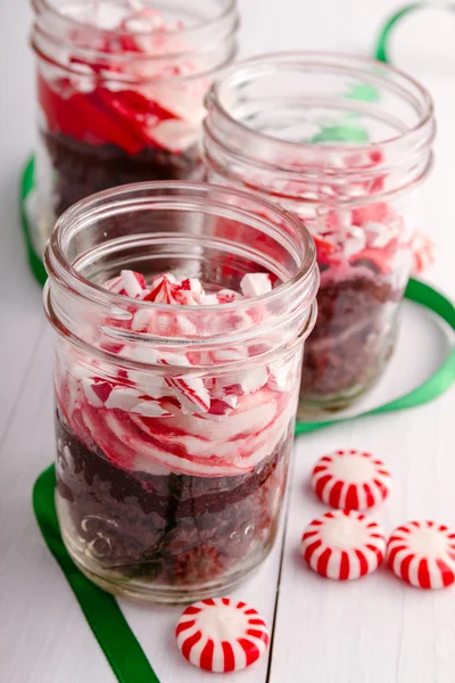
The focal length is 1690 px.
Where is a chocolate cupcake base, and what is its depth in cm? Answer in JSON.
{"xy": [166, 524], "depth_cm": 44.9}
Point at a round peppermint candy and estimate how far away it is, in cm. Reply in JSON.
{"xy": [222, 634], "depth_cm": 44.9}
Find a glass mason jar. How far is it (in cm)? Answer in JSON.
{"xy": [174, 384], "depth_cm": 42.9}
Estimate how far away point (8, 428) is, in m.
0.53
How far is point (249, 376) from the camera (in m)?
0.44
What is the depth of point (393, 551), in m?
0.48
